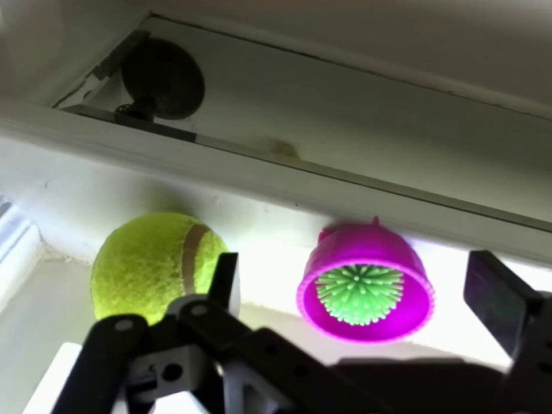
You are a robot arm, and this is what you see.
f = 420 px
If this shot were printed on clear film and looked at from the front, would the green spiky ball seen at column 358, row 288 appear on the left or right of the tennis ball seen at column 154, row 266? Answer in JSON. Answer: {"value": "right"}
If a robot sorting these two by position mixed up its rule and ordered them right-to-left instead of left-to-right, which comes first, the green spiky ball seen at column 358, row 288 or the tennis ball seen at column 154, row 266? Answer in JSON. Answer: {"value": "the green spiky ball"}
